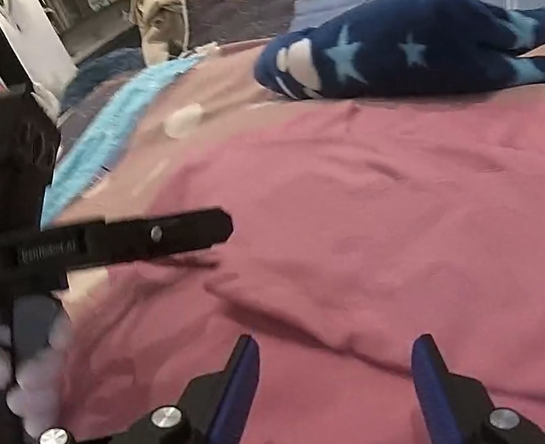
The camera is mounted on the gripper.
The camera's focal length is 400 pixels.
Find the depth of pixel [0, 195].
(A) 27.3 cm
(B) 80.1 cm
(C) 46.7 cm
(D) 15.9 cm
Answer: D
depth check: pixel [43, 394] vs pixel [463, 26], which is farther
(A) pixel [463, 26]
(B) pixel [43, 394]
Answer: A
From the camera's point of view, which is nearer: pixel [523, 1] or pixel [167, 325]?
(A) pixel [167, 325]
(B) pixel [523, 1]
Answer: A
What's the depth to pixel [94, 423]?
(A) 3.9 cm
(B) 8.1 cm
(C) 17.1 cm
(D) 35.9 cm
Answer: C
